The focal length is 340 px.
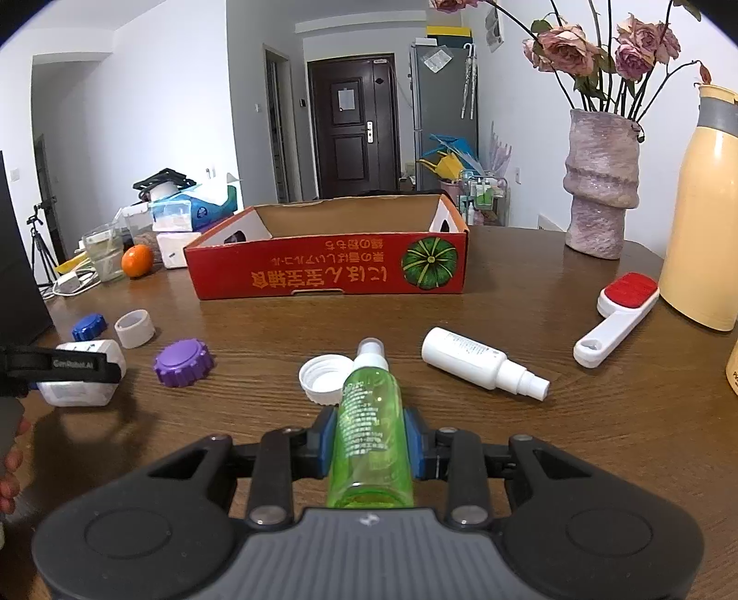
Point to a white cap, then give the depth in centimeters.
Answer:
[323, 376], 24.4 centimeters

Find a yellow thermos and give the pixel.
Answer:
[706, 208]

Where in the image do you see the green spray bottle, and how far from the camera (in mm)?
(371, 425), 121 mm

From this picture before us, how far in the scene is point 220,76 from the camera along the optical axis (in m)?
2.004

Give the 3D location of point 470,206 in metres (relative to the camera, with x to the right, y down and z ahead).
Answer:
(0.598, -0.763, 1.900)

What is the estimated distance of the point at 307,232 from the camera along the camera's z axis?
0.573 m

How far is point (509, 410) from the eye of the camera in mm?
221

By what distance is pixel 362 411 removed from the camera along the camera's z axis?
0.420ft

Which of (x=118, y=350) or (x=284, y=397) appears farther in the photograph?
(x=118, y=350)

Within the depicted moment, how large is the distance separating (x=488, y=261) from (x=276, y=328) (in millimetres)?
303

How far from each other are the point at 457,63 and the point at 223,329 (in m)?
3.091

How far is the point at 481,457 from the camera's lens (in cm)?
7.9

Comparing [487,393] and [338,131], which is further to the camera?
[338,131]

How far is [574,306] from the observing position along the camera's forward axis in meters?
0.336

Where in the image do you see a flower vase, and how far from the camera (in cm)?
[600, 185], 40.3 cm

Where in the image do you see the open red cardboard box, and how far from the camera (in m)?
(332, 273), 0.367 m

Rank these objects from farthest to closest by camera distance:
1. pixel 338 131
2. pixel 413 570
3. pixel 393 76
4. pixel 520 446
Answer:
pixel 338 131
pixel 393 76
pixel 520 446
pixel 413 570

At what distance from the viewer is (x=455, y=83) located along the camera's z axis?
2.308 metres

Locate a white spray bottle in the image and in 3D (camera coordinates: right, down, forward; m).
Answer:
(480, 363), at (0.076, 0.021, 0.231)

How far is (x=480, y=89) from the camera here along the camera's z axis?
7.255ft

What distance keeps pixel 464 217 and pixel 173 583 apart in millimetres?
2206

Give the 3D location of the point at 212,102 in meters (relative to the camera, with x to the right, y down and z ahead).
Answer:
(-1.303, -1.904, 2.130)

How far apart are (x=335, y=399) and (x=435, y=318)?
5.62 inches
